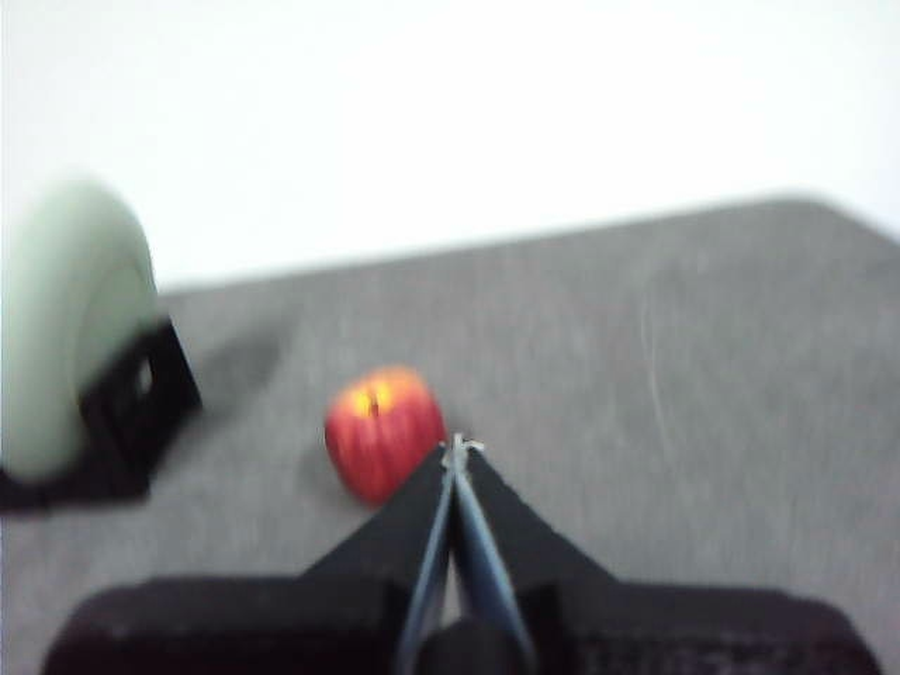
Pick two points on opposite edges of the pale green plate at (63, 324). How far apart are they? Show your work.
Real span ≈ 17.3 cm
Edges: (77, 454), (81, 182)
Span in pixels = sqrt((81 - 77)^2 + (454 - 182)^2) = 272 px
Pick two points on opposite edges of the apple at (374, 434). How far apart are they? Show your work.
Real span ≈ 7.4 cm
Edges: (337, 472), (425, 384)
Span in pixels = sqrt((425 - 337)^2 + (472 - 384)^2) = 124 px
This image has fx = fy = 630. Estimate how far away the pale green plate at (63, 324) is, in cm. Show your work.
Distance = focal length * real span / span in pixels = 630 * 17.3 / 272 = 40.1 cm
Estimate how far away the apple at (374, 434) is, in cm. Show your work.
Distance = focal length * real span / span in pixels = 630 * 7.4 / 124 = 37.6 cm
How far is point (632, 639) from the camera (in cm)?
5.3
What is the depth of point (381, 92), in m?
0.705
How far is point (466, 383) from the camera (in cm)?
49.8
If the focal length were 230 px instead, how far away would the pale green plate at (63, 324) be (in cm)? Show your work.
Distance = focal length * real span / span in pixels = 230 * 17.3 / 272 = 14.6 cm
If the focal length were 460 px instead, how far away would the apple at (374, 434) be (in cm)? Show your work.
Distance = focal length * real span / span in pixels = 460 * 7.4 / 124 = 27.5 cm
